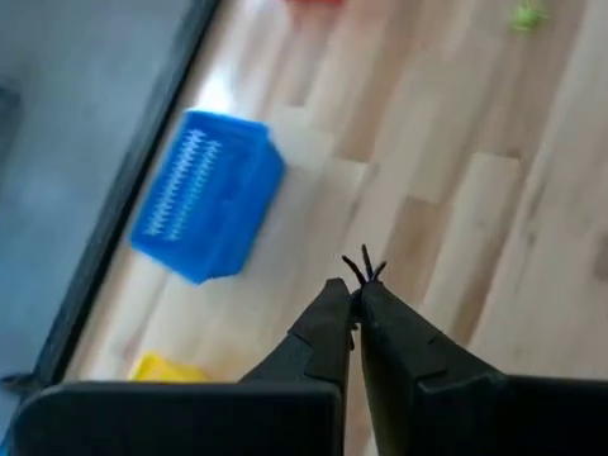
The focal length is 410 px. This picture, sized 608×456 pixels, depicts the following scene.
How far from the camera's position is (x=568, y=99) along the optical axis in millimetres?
304

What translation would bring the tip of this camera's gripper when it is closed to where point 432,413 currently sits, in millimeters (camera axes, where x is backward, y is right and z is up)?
(56, 3, -4)

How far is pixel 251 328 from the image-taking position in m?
0.387

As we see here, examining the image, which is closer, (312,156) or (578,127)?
(578,127)

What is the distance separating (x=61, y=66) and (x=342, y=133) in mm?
2797

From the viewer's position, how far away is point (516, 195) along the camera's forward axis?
0.305 meters

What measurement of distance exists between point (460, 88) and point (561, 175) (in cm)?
11.3

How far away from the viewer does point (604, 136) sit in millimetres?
286

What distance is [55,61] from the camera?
260.7 cm

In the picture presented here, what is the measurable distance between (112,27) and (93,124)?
630 millimetres

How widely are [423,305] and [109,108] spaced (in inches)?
89.91

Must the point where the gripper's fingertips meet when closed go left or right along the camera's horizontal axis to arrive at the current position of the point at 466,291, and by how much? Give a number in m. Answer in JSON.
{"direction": "right", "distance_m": 0.109}

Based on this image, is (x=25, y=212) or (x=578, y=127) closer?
(x=578, y=127)

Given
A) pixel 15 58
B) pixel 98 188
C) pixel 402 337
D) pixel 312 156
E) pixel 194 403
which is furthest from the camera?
pixel 15 58

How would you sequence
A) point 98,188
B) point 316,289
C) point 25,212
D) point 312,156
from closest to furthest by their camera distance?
point 316,289 → point 312,156 → point 98,188 → point 25,212

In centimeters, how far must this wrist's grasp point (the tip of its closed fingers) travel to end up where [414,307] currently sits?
22.8

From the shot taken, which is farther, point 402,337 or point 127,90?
point 127,90

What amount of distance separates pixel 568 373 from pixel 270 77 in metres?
0.392

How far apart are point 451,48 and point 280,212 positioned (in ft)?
0.710

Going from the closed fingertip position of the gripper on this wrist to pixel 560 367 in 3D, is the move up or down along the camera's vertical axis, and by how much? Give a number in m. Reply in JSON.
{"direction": "down", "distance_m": 0.073}

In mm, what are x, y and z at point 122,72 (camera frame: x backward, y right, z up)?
(-2221, -971, 831)

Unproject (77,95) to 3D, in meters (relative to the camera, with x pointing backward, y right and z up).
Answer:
(-2.367, -1.287, 0.754)

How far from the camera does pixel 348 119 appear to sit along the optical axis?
0.396 m

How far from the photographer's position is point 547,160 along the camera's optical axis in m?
0.301

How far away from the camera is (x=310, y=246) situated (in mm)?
379

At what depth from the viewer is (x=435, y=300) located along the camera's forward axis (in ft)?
1.030

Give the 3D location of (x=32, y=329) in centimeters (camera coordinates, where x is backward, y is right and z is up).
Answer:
(-201.3, -131.9, -49.6)
